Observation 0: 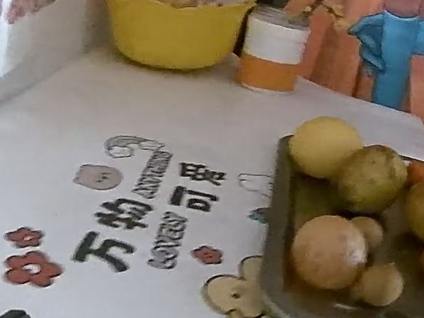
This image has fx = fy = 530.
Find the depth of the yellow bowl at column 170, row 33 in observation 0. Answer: It's 0.621 metres away.
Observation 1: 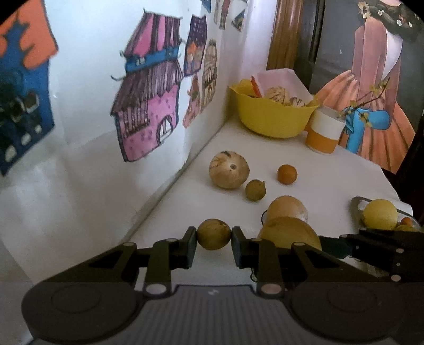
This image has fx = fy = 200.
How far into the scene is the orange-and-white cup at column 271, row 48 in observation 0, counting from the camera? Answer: Close to 0.651 metres.
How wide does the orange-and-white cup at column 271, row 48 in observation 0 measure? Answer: Somewhere near 0.080 metres.
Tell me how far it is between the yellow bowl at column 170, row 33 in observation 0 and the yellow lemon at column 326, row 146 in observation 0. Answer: Best guess: 0.277 metres.
